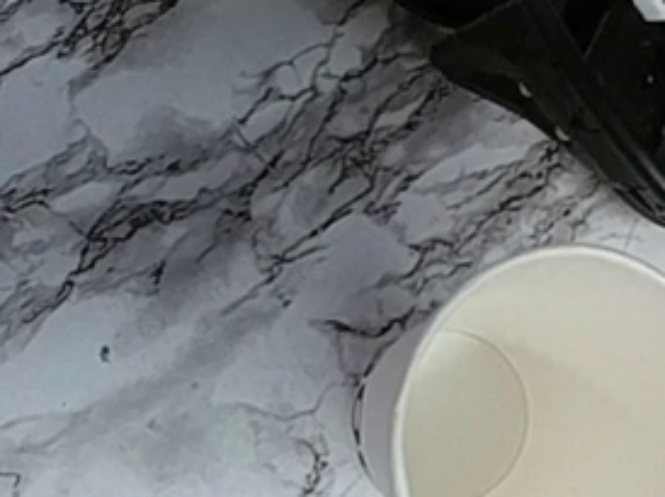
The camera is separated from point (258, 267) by 275 millimetres.
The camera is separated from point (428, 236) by 287 millimetres.
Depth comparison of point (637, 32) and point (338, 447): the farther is point (338, 447).
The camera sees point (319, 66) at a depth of 289 millimetres.
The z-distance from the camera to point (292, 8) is 291 millimetres.
